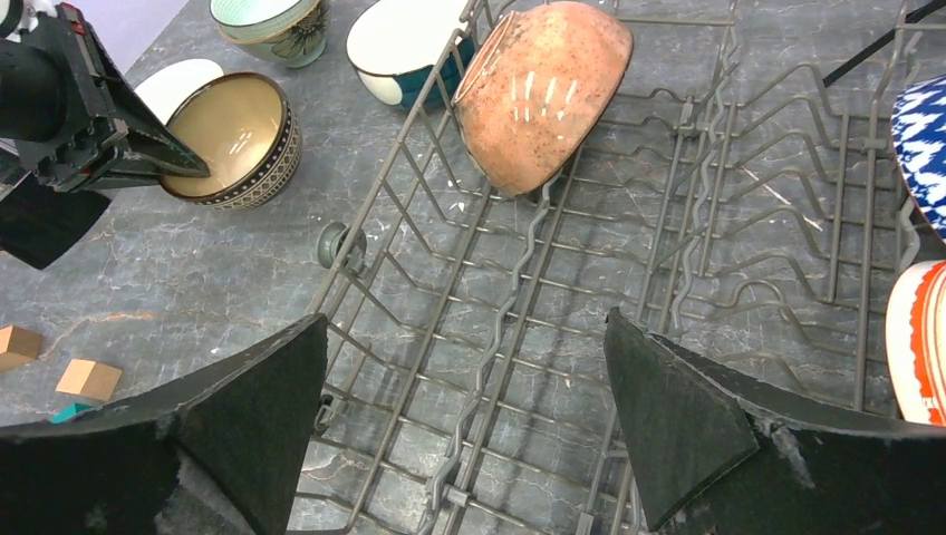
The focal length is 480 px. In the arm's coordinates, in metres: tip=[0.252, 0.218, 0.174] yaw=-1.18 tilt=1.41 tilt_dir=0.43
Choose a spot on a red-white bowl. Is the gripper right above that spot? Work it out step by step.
Red-white bowl: pixel (920, 346)
Where the gripper would land: (536, 429)
Gap right in the picture ≈ 0.163 m
Gap up in the picture ≈ 0.007 m
Picture right, in the arm's axes = (cos(yaw), sin(yaw)) = (cos(-1.18), sin(-1.18)) = (0.381, -0.925)
Picture up, in the arm's axes = (-sin(yaw), cos(yaw)) = (0.925, 0.381)
Move = gap right · picture right + gap up · picture up = 0.163 · (0.381, -0.925) + 0.007 · (0.925, 0.381) = (0.069, -0.148) m
Target = tip + move = (0.252, 0.218) + (0.069, -0.148) = (0.321, 0.070) m
Distance to move = √(0.069² + (-0.148)²) = 0.163 m
Lined up (within 0.02 m)? 0.163 ≥ 0.02, so no
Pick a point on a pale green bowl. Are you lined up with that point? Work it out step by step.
Pale green bowl: pixel (273, 22)
Where the gripper would land: (536, 429)
Gap right in the picture ≈ -0.206 m
Gap up in the picture ≈ 0.354 m
Picture right, in the arm's axes = (cos(yaw), sin(yaw)) = (cos(-1.18), sin(-1.18)) = (0.381, -0.925)
Picture up, in the arm's axes = (-sin(yaw), cos(yaw)) = (0.925, 0.381)
Move = gap right · picture right + gap up · picture up = -0.206 · (0.381, -0.925) + 0.354 · (0.925, 0.381) = (0.249, 0.325) m
Target = tip + move = (0.252, 0.218) + (0.249, 0.325) = (0.501, 0.543) m
Distance to move = √(0.249² + 0.325²) = 0.409 m
Lined up (within 0.02 m)? 0.409 ≥ 0.02, so no
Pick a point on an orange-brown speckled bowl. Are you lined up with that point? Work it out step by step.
Orange-brown speckled bowl: pixel (541, 89)
Where the gripper would land: (536, 429)
Gap right in the picture ≈ 0.029 m
Gap up in the picture ≈ 0.155 m
Picture right, in the arm's axes = (cos(yaw), sin(yaw)) = (cos(-1.18), sin(-1.18)) = (0.381, -0.925)
Picture up, in the arm's axes = (-sin(yaw), cos(yaw)) = (0.925, 0.381)
Move = gap right · picture right + gap up · picture up = 0.029 · (0.381, -0.925) + 0.155 · (0.925, 0.381) = (0.154, 0.032) m
Target = tip + move = (0.252, 0.218) + (0.154, 0.032) = (0.406, 0.250) m
Distance to move = √(0.154² + 0.032²) = 0.157 m
Lined up (within 0.02 m)? 0.157 ≥ 0.02, so no
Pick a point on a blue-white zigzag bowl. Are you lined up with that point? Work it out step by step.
Blue-white zigzag bowl: pixel (920, 145)
Where the gripper would land: (536, 429)
Gap right in the picture ≈ 0.203 m
Gap up in the picture ≈ 0.106 m
Picture right, in the arm's axes = (cos(yaw), sin(yaw)) = (cos(-1.18), sin(-1.18)) = (0.381, -0.925)
Picture up, in the arm's axes = (-sin(yaw), cos(yaw)) = (0.925, 0.381)
Move = gap right · picture right + gap up · picture up = 0.203 · (0.381, -0.925) + 0.106 · (0.925, 0.381) = (0.175, -0.147) m
Target = tip + move = (0.252, 0.218) + (0.175, -0.147) = (0.427, 0.071) m
Distance to move = √(0.175² + (-0.147)²) = 0.229 m
Lined up (within 0.02 m)? 0.229 ≥ 0.02, so no
